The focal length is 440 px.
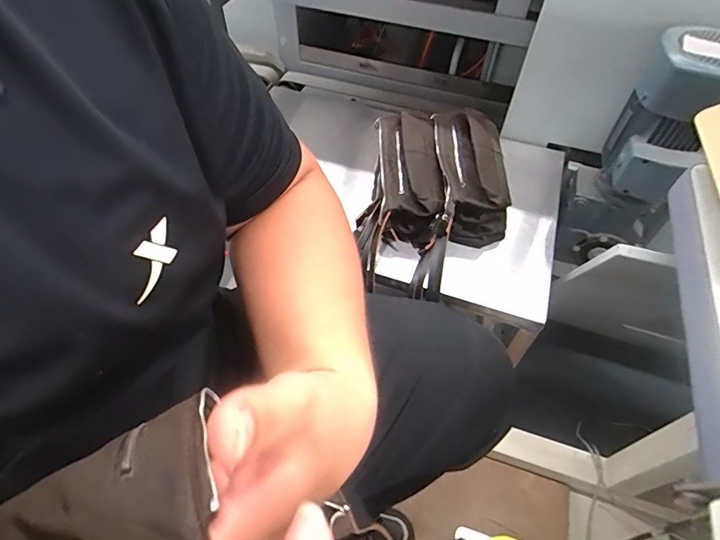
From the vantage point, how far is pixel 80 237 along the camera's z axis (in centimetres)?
19.4

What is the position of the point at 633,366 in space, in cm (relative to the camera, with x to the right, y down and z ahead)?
(70.2, 24.7, 111.6)

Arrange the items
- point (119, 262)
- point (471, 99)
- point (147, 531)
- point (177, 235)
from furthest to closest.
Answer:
1. point (471, 99)
2. point (177, 235)
3. point (119, 262)
4. point (147, 531)

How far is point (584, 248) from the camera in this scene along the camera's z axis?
91.3 cm

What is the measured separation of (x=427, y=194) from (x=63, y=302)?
23.99 inches

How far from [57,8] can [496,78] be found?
1442 millimetres

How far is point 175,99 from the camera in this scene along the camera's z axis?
0.223 meters

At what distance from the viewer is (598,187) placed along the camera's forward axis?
85.1 centimetres

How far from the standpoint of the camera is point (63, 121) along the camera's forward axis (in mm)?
178

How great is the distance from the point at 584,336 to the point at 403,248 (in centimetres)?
71.9

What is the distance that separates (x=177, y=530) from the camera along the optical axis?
16.1cm

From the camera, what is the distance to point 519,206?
83.0 centimetres

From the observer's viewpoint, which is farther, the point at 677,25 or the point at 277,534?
the point at 677,25

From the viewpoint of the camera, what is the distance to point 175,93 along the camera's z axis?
0.224 meters

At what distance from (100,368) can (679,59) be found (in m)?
0.815

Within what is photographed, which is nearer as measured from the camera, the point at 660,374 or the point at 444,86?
the point at 660,374

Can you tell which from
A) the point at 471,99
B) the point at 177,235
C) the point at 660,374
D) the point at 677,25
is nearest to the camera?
the point at 177,235

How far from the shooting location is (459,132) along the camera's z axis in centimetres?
80.8

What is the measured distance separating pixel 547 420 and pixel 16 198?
99.9 cm

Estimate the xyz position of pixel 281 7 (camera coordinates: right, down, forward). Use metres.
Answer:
(-0.251, -0.847, 1.402)

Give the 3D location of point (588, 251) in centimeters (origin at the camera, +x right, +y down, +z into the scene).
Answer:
(47.5, -3.9, 90.6)

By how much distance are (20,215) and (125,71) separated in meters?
0.080

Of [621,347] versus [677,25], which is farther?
[621,347]
